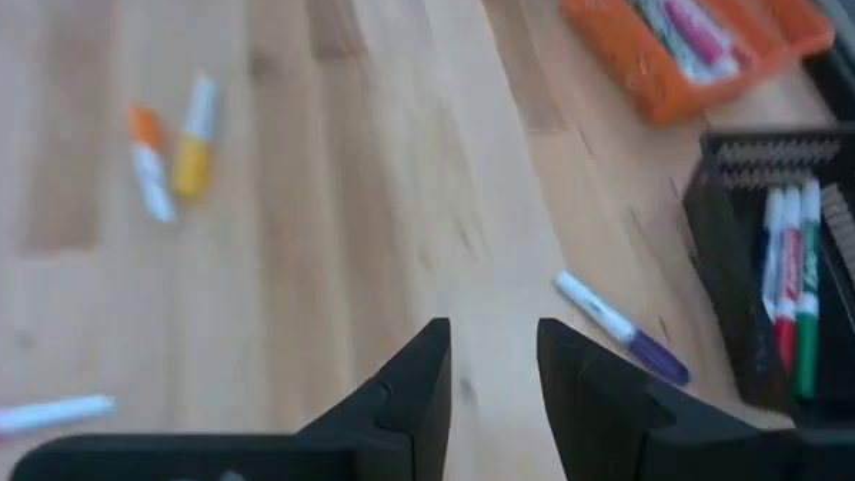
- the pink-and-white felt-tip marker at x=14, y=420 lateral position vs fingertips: left 225 millimeters
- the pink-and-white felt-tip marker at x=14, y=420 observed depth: 226 millimeters
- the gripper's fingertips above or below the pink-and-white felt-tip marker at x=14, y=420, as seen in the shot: above
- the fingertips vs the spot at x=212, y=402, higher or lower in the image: higher
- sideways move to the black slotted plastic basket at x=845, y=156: right 221 millimeters
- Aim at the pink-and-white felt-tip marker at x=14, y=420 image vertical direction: down
